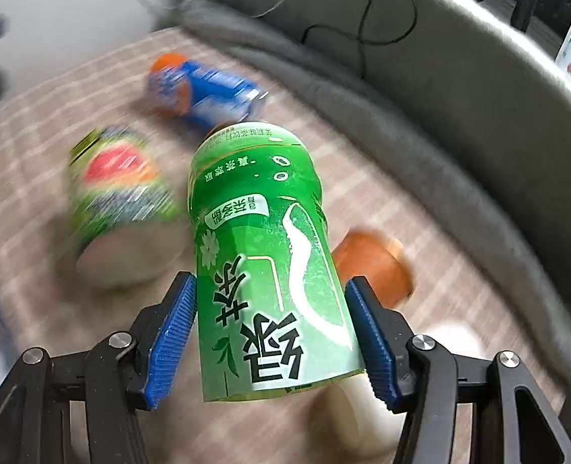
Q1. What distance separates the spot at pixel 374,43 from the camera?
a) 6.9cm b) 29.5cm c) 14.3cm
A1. b) 29.5cm

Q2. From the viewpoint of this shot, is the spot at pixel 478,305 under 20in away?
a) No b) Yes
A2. b) Yes

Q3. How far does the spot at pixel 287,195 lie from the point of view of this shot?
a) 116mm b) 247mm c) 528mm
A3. a) 116mm

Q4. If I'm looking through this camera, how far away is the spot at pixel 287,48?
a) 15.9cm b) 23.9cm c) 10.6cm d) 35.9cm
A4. d) 35.9cm

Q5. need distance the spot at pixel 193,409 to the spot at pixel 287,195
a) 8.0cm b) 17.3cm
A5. b) 17.3cm

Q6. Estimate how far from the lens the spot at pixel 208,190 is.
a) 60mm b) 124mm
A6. b) 124mm

